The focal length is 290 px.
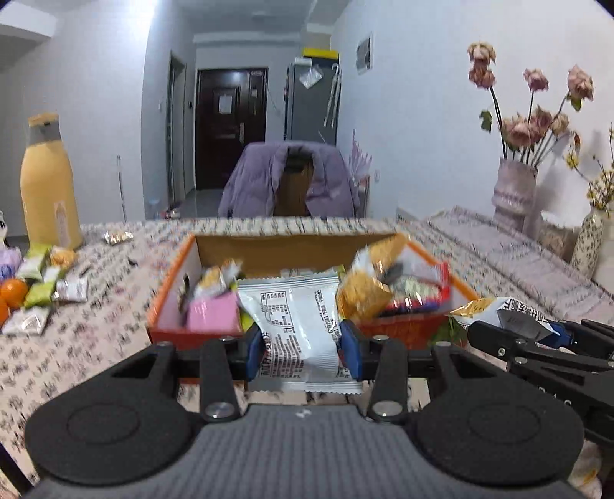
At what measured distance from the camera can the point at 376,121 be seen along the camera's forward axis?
1.901 m

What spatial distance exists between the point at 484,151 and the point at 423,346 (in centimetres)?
97.6

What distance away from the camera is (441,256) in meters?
0.559

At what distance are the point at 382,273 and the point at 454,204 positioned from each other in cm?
105.4

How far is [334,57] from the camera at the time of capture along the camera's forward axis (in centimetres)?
269.1

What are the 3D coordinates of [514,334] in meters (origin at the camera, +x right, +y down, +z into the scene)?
(0.129, 0.048, 0.136)

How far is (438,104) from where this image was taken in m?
1.140

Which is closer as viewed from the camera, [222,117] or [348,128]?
[348,128]

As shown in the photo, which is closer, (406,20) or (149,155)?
(406,20)

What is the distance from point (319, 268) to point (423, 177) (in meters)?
1.165

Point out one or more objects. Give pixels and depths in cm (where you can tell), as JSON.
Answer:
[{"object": "desk", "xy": [77, 345], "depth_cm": 24.9}, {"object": "white snack packet", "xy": [297, 326]}]

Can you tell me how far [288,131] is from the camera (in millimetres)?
2941

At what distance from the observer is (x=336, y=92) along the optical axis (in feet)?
9.057

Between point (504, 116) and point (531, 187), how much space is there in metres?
0.340

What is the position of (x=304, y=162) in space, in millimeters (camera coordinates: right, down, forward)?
(-3, -416, 1238)

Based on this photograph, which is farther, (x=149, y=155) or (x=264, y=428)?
(x=149, y=155)

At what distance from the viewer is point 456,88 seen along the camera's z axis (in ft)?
3.218

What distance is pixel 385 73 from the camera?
5.390 ft
